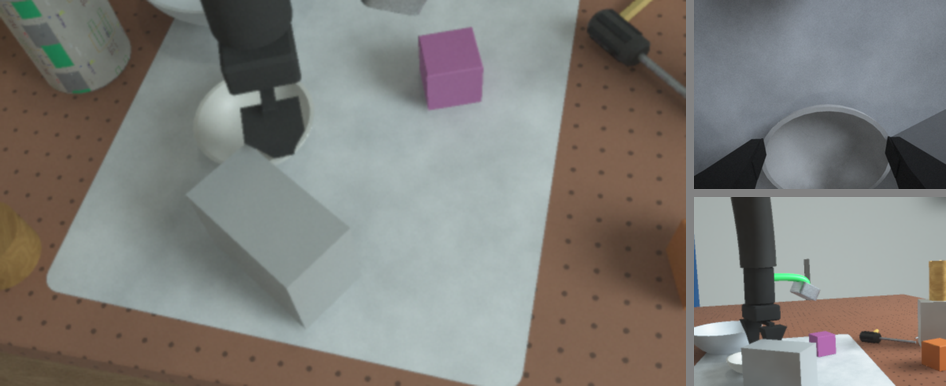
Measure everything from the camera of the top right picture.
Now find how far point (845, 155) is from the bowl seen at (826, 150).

Roughly 0.016 m

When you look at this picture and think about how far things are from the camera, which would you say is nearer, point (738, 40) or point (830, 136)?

Point (738, 40)

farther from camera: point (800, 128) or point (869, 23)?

Point (800, 128)

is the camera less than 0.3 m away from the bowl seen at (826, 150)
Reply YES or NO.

YES

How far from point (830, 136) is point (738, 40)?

Roughly 0.091 m

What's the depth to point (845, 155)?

Roughly 0.155 m

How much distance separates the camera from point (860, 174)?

Roughly 0.151 m

